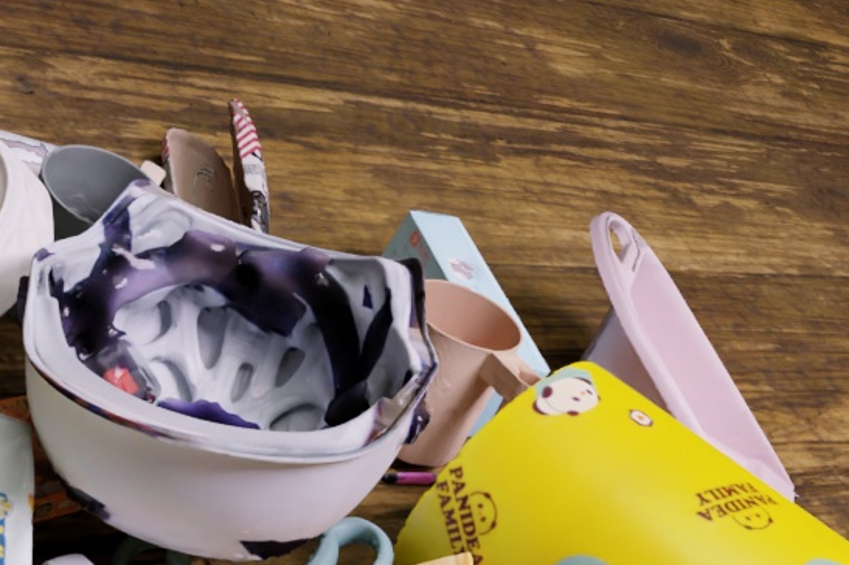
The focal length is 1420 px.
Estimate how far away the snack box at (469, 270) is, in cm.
107.7
